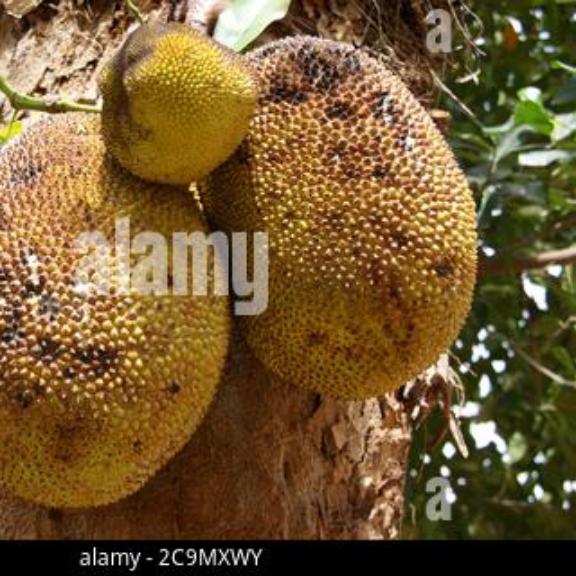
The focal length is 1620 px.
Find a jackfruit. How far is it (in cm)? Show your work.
Position in the image: (60, 330)
Endpoints: (38, 121), (89, 503)
Size in the image = sqrt((89 - 38)^2 + (503 - 121)^2) = 385 px
Real size: about 34.3 cm
Distance from the camera = focal length * real size / size in the image = 1620 * 34.3 / 385 = 144.3 cm
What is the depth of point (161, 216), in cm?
150.9
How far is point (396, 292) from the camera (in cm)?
148.7
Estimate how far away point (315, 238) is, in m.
1.500
